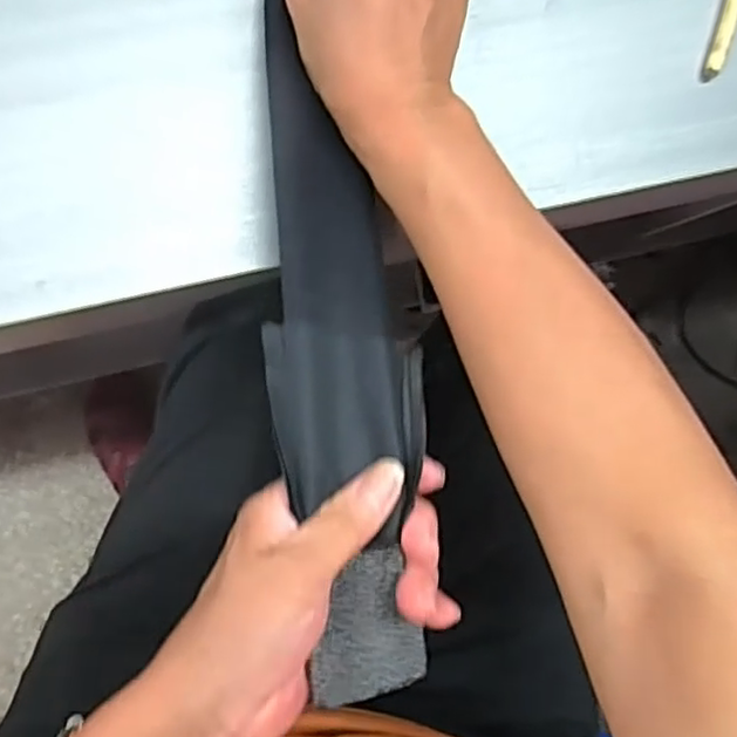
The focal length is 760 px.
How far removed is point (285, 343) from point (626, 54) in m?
0.24

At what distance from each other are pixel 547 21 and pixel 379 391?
22.2 cm

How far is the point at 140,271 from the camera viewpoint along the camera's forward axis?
1.169ft

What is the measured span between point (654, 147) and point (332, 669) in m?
0.31

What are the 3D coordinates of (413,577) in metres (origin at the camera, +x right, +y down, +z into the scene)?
(0.017, 0.084, 0.300)

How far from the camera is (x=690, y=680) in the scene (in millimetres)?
247

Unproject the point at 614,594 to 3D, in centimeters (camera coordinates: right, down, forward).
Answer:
(8.8, 8.3, 27.7)

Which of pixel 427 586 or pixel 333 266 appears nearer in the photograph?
pixel 427 586

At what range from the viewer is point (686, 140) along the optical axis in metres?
0.43

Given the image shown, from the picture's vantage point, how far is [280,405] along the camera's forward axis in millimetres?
315

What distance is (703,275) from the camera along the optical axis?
1.22 meters

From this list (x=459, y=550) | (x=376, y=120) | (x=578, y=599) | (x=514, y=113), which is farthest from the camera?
(x=459, y=550)

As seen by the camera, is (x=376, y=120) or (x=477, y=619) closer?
(x=376, y=120)

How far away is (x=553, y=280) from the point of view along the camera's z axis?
1.009ft

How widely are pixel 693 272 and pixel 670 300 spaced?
0.06m

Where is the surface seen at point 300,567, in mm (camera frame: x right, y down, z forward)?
(-27, 77, 283)

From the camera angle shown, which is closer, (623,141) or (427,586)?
(427,586)

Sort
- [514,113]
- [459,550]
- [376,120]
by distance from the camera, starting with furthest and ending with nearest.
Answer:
[459,550] → [514,113] → [376,120]

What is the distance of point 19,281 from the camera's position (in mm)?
342

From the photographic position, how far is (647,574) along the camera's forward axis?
27.0 centimetres

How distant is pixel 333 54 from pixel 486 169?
0.08 meters

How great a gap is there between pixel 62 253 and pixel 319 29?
0.496ft

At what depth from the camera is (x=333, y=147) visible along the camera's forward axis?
1.153 ft
